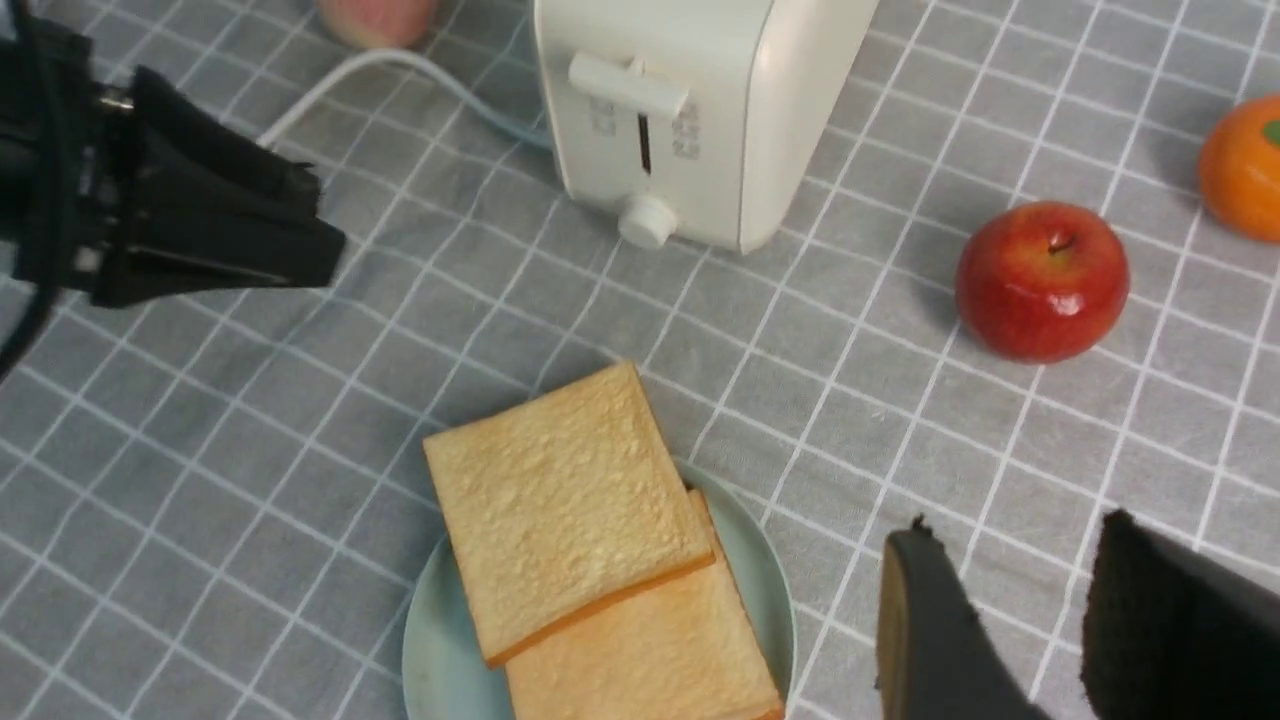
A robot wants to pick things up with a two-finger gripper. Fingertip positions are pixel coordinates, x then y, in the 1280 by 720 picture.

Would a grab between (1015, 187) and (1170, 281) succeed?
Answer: No

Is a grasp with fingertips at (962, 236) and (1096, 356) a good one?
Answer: Yes

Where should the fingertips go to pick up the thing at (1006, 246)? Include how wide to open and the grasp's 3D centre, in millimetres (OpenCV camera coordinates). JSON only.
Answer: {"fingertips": [[954, 248], [1121, 331]], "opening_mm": 90, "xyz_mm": [191, -45, 462]}

